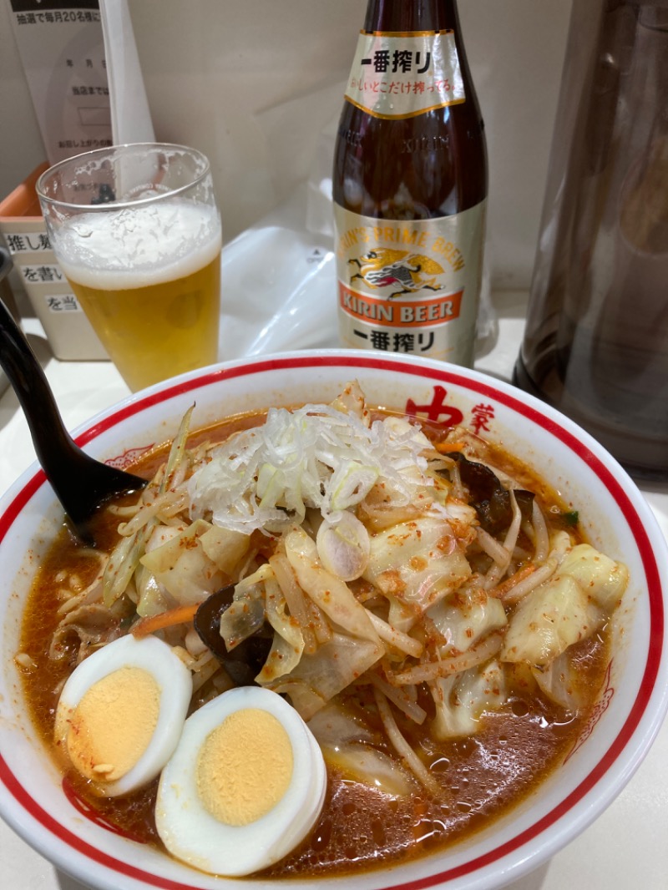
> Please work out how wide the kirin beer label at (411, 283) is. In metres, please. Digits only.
0.074
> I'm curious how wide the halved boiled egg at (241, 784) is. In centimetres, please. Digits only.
4.3
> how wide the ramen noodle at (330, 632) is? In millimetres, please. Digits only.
185
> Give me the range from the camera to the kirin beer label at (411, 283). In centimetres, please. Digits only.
33.4
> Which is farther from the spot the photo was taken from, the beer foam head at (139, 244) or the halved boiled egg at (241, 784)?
beer foam head
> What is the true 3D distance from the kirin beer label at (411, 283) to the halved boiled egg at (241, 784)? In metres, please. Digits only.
0.197
